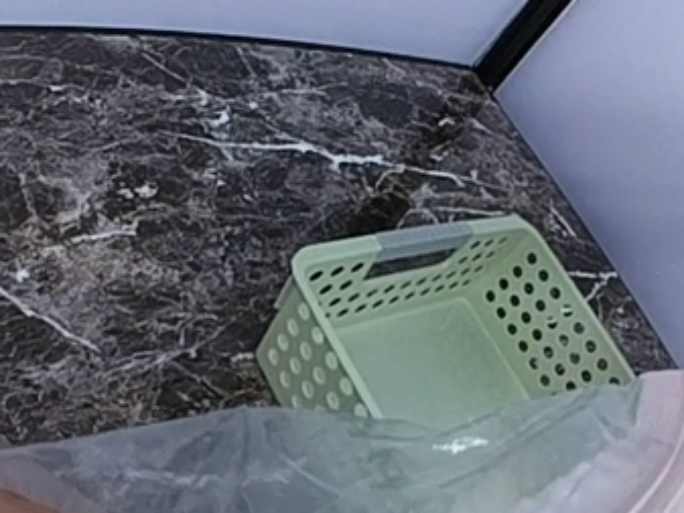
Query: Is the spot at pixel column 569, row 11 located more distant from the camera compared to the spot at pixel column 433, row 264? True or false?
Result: True.
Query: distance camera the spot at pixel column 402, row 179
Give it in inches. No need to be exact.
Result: It's 23 inches away.
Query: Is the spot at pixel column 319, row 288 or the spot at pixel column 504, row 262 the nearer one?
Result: The spot at pixel column 319, row 288, I think.
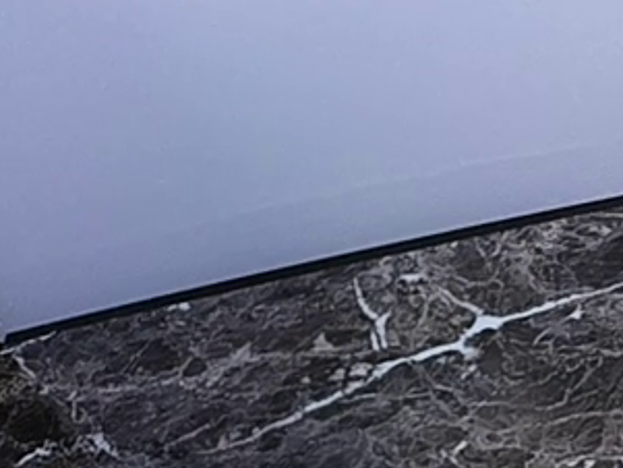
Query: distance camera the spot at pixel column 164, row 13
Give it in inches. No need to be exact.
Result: It's 17 inches away.
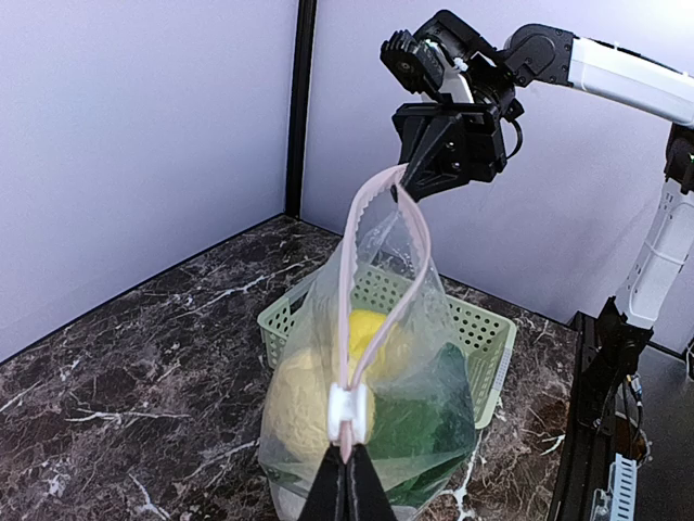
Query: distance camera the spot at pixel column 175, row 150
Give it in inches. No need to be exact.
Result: It's 24 inches away.
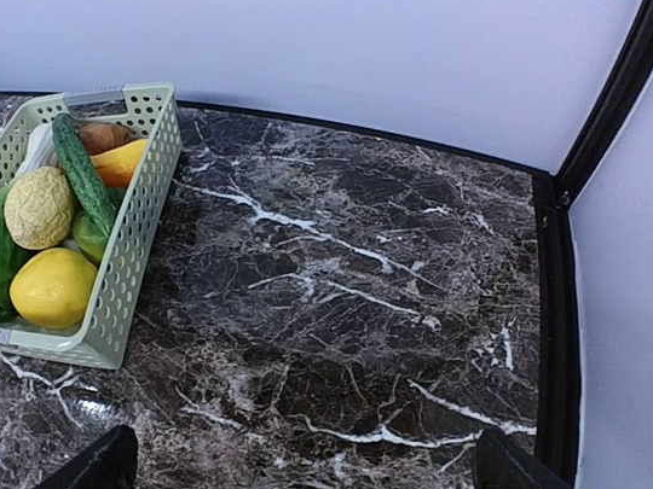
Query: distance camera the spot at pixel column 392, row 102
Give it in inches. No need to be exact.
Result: It's 18 inches away.
